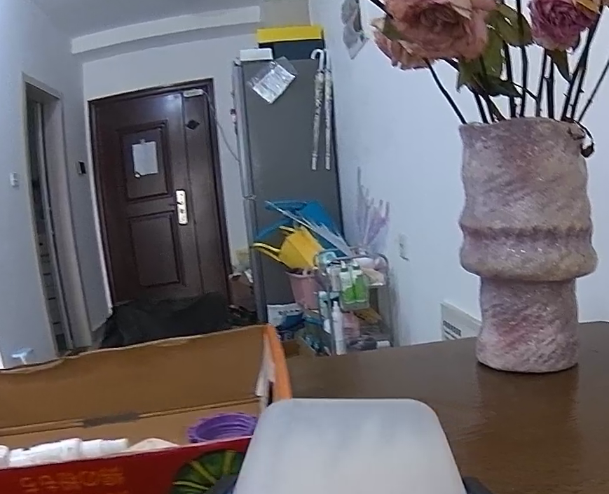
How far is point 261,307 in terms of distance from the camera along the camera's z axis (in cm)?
313.0

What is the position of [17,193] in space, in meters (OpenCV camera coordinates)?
(-1.849, -0.437, 3.028)

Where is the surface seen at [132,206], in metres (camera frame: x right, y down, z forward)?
(-1.583, -0.420, 4.656)

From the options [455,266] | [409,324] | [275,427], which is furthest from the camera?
[409,324]

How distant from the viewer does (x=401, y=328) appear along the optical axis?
77.85 inches

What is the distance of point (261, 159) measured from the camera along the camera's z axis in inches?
119.90

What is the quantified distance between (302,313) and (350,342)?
0.779 meters

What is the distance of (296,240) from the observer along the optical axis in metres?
2.668

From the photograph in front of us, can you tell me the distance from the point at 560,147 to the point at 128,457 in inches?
16.47

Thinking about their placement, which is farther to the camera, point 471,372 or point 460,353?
point 460,353

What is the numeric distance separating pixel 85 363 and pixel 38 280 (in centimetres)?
322.5

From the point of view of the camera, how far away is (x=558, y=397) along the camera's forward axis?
0.394 m

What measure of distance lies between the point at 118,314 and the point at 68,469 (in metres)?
1.635

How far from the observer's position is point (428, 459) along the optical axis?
10.5 centimetres

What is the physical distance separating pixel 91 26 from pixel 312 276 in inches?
129.70

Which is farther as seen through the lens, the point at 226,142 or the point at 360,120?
the point at 226,142

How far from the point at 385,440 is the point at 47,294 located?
12.481 ft

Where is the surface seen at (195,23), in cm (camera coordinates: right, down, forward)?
(-98.5, -205.1, 433.9)

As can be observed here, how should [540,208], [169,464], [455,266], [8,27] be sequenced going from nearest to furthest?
[169,464] < [540,208] < [455,266] < [8,27]

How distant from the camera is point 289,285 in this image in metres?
3.037

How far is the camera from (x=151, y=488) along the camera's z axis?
0.232 meters

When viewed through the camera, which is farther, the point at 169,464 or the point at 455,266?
the point at 455,266

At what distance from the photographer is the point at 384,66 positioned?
1890 mm
